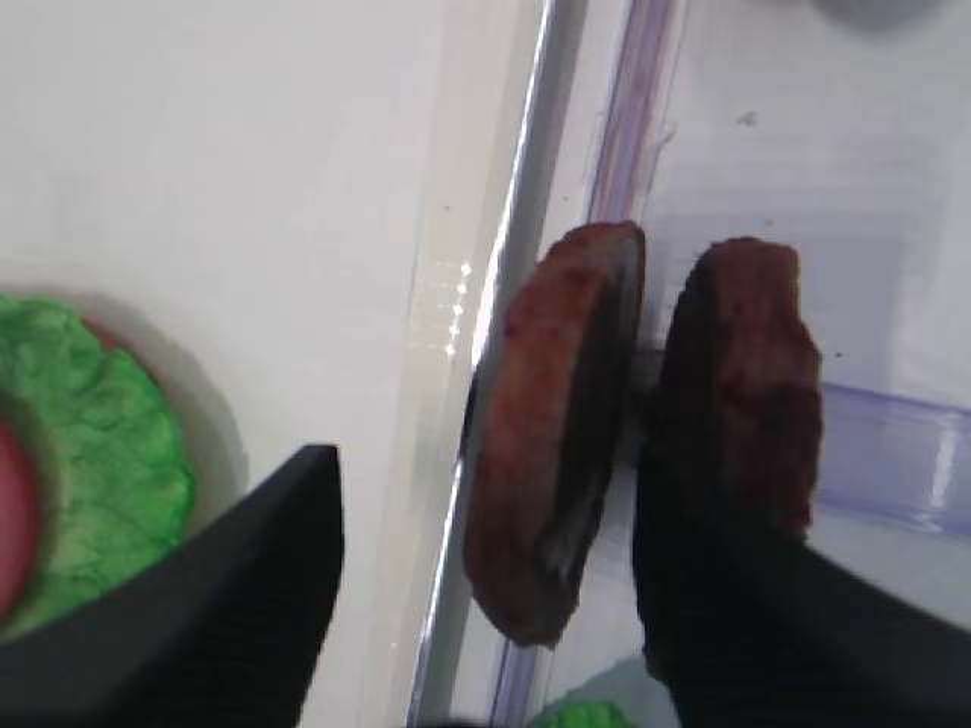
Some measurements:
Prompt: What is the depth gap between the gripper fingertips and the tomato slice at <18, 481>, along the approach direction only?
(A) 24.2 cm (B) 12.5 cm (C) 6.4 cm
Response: (C) 6.4 cm

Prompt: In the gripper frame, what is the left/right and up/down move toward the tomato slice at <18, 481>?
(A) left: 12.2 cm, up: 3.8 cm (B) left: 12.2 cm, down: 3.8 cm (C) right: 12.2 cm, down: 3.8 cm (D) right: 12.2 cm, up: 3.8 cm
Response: (B) left: 12.2 cm, down: 3.8 cm

